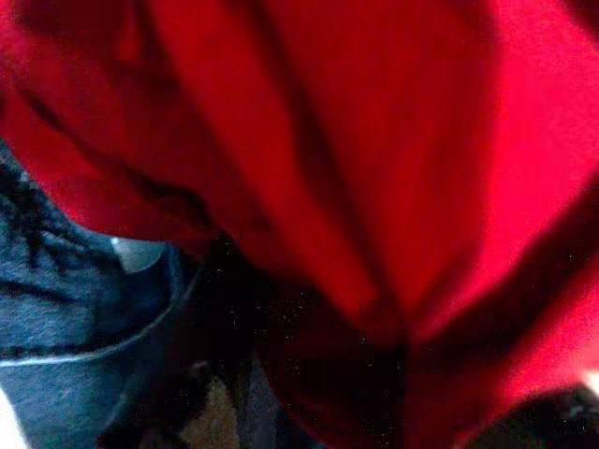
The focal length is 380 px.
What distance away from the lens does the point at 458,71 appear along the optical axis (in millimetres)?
59

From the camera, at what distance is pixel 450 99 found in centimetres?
5.9

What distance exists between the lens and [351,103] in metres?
0.06
